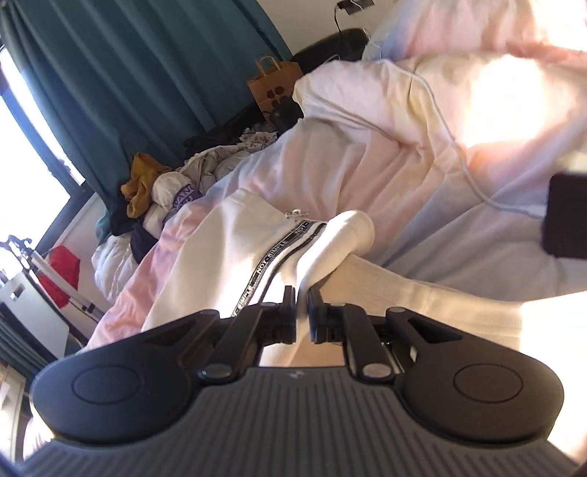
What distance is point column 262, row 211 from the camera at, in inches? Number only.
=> 12.4
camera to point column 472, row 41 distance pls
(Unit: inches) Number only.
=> 12.0
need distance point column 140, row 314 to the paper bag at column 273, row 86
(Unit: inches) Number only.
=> 50.6
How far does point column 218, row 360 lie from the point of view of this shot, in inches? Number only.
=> 2.4
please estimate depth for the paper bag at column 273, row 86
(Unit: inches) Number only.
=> 50.7
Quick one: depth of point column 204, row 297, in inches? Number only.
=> 11.9
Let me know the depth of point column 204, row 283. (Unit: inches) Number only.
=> 12.2
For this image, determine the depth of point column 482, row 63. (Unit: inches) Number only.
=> 8.4
